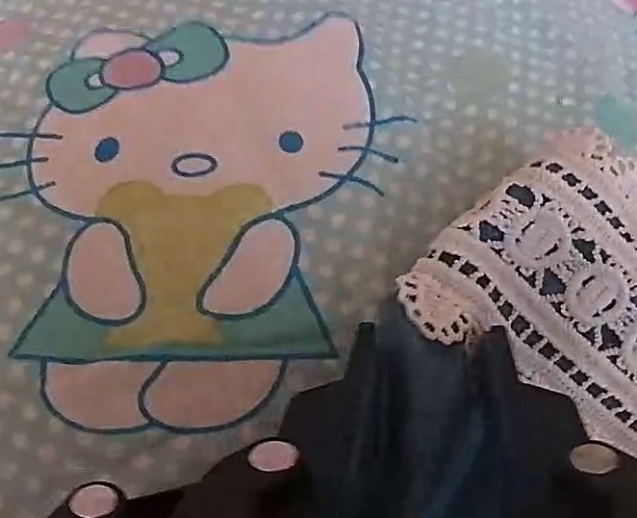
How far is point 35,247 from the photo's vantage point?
0.391 ft

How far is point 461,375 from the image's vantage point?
0.115 meters

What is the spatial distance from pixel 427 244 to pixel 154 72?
0.082m

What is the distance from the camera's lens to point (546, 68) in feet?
0.557

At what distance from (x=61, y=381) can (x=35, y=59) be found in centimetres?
8.6

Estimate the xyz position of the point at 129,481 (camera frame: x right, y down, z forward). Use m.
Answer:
(-0.036, 0.041, 0.101)

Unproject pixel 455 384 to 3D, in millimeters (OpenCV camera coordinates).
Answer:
(27, 25, 114)

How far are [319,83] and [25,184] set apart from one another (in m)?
0.079

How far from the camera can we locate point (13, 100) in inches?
5.28

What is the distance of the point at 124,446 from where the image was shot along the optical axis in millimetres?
104

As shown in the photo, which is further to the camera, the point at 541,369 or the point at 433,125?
the point at 433,125

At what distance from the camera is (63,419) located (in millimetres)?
104

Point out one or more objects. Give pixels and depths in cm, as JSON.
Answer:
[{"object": "Hello Kitty blanket", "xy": [208, 163], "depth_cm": 13.5}]

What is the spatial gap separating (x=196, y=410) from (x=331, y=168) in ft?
0.210

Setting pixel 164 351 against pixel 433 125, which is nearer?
pixel 164 351

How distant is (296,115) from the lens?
14.5cm

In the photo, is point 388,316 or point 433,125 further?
point 433,125

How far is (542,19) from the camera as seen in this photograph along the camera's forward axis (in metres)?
0.182
